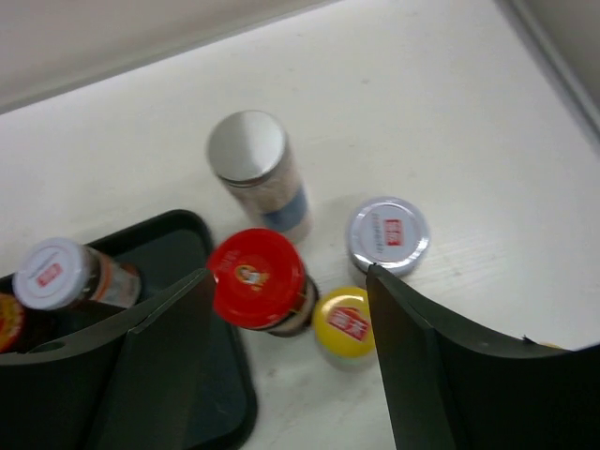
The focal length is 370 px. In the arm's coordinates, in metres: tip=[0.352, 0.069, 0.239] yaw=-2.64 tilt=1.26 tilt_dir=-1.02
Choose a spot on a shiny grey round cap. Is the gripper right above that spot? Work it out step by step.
Shiny grey round cap: pixel (388, 232)
Spot straight below the gripper: (336, 334)
Error right in the picture ≈ 0.050 m
Error up in the picture ≈ 0.063 m
Picture right, in the arm's axes = (cos(yaw), sin(yaw)) = (cos(-2.64), sin(-2.64)) = (-0.877, -0.481)
Picture up, in the arm's axes = (-sin(yaw), cos(yaw)) = (0.481, -0.877)
Move = error right × picture right + error up × picture up = 0.050 × (-0.877, -0.481) + 0.063 × (0.481, -0.877) = (-0.014, -0.079) m
Target = tip + move = (0.352, 0.069) + (-0.014, -0.079) = (0.338, -0.010) m
Distance to move = √((-0.014)² + (-0.079)²) = 0.080 m
Lined up (within 0.02 m)? 0.080 ≥ 0.02, so no
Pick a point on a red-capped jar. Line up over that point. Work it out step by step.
Red-capped jar: pixel (265, 292)
Spot straight below the gripper: (336, 334)
Error right in the picture ≈ -0.033 m
Error up in the picture ≈ 0.012 m
Picture right, in the arm's axes = (cos(yaw), sin(yaw)) = (cos(-2.64), sin(-2.64)) = (-0.877, -0.481)
Picture up, in the arm's axes = (-sin(yaw), cos(yaw)) = (0.481, -0.877)
Move = error right × picture right + error up × picture up = -0.033 × (-0.877, -0.481) + 0.012 × (0.481, -0.877) = (0.035, 0.005) m
Target = tip + move = (0.352, 0.069) + (0.035, 0.005) = (0.387, 0.074) m
Distance to move = √(0.035² + 0.005²) = 0.035 m
Lined up to begin with (within 0.02 m)? 0.035 ≥ 0.02, so no
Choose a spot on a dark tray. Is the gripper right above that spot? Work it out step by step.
Dark tray: pixel (167, 246)
Spot straight below the gripper: (336, 334)
Error right in the picture ≈ -0.180 m
Error up in the picture ≈ 0.099 m
Picture right, in the arm's axes = (cos(yaw), sin(yaw)) = (cos(-2.64), sin(-2.64)) = (-0.877, -0.481)
Picture up, in the arm's axes = (-sin(yaw), cos(yaw)) = (0.481, -0.877)
Move = error right × picture right + error up × picture up = -0.180 × (-0.877, -0.481) + 0.099 × (0.481, -0.877) = (0.205, 0.000) m
Target = tip + move = (0.352, 0.069) + (0.205, 0.000) = (0.557, 0.069) m
Distance to move = √(0.205² + 0.000²) = 0.205 m
Lined up (within 0.02 m)? 0.205 ≥ 0.02, so no
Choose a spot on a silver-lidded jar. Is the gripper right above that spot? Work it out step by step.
Silver-lidded jar: pixel (248, 150)
Spot straight below the gripper: (336, 334)
Error right in the picture ≈ -0.042 m
Error up in the picture ≈ 0.109 m
Picture right, in the arm's axes = (cos(yaw), sin(yaw)) = (cos(-2.64), sin(-2.64)) = (-0.877, -0.481)
Picture up, in the arm's axes = (-sin(yaw), cos(yaw)) = (0.481, -0.877)
Move = error right × picture right + error up × picture up = -0.042 × (-0.877, -0.481) + 0.109 × (0.481, -0.877) = (0.089, -0.075) m
Target = tip + move = (0.352, 0.069) + (0.089, -0.075) = (0.441, -0.006) m
Distance to move = √(0.089² + (-0.075)²) = 0.116 m
Lined up (within 0.02 m)? 0.116 ≥ 0.02, so no
